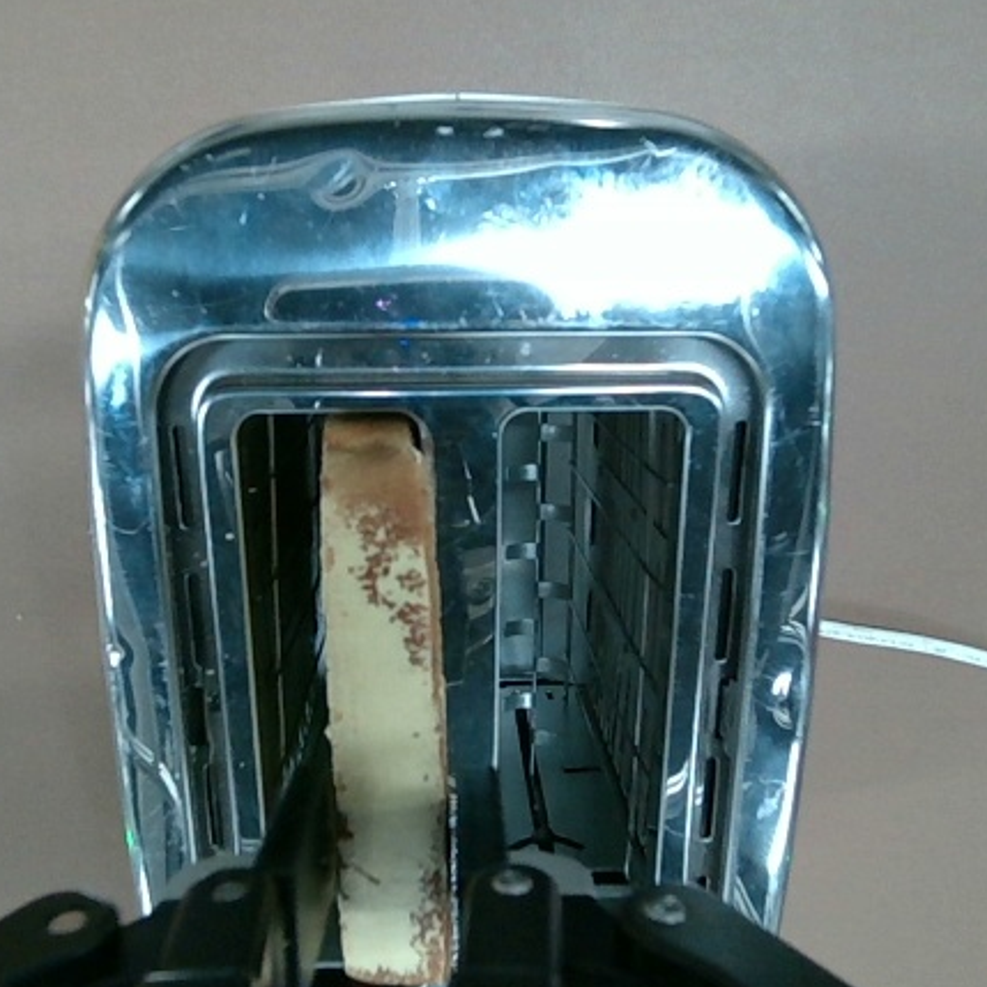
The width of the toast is 2 cm.
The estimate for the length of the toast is 10 cm.
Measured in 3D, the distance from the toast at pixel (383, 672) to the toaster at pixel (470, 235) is 8 cm.
